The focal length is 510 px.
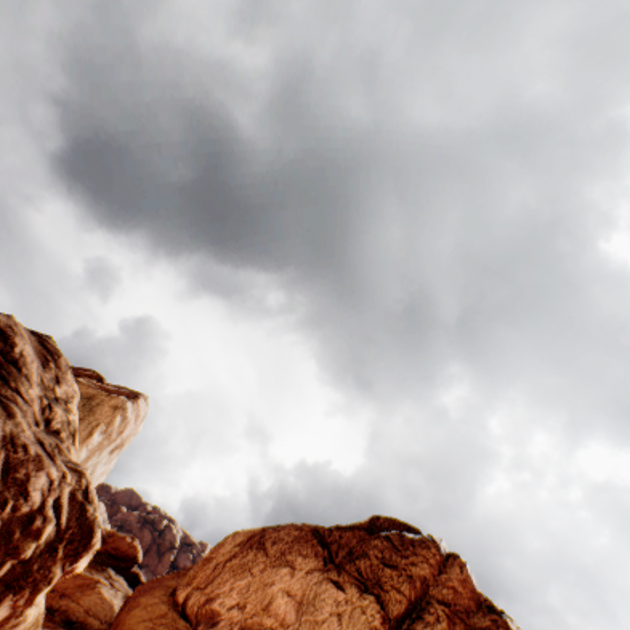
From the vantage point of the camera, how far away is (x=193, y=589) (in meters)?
32.7

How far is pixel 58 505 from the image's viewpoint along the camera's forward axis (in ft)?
58.0

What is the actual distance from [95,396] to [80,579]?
14.6m

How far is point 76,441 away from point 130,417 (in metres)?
16.3

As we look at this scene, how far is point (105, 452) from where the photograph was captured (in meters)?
37.0

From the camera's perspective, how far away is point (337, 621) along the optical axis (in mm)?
27177

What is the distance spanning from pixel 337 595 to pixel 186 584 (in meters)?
10.7

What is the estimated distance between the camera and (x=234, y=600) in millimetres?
30478

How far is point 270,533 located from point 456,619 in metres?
13.2

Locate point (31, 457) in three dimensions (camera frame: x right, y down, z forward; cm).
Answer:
(-893, 458, 1678)

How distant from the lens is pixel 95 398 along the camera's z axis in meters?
35.0

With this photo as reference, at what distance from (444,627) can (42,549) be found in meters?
21.5

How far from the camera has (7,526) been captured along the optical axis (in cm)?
1579

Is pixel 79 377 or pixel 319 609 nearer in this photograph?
pixel 319 609

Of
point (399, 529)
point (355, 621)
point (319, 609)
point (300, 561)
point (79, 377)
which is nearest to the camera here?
point (355, 621)

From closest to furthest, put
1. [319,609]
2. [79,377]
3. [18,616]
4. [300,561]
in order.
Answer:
[18,616], [319,609], [300,561], [79,377]

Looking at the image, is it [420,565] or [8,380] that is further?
[420,565]

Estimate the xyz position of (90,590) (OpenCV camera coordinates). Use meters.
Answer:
(-15.82, 19.75, 37.19)

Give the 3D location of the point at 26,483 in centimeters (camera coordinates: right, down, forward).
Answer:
(-891, 530, 1646)

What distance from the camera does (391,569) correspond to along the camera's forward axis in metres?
30.0

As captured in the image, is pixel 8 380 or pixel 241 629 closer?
pixel 8 380

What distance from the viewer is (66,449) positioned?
19.9 m

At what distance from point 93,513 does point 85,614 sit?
74.4 feet
